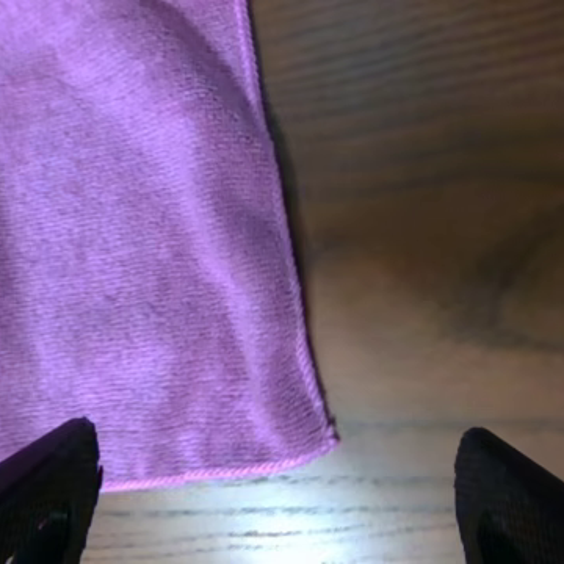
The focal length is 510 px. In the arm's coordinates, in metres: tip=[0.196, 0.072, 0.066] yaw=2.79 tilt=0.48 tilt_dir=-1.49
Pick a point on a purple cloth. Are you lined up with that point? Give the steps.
Purple cloth: pixel (38, 279)
Where the gripper would land: (326, 384)
Error right in the image ≈ -0.108 m
Error up in the image ≈ 0.036 m
Image right, in the arm's axes = (cos(yaw), sin(yaw)) = (cos(2.79), sin(2.79)) = (-0.939, 0.344)
Image up, in the arm's axes = (-sin(yaw), cos(yaw)) = (-0.344, -0.939)
Move = error right · image right + error up · image up = -0.108 · (-0.939, 0.344) + 0.036 · (-0.344, -0.939) = (0.089, -0.071) m
Goal = tip + move = (0.196, 0.072) + (0.089, -0.071) = (0.285, 0.001) m
Length of the move = √(0.089² + (-0.071)²) = 0.114 m
Lined up (within 0.02 m)? 0.114 ≥ 0.02, so no
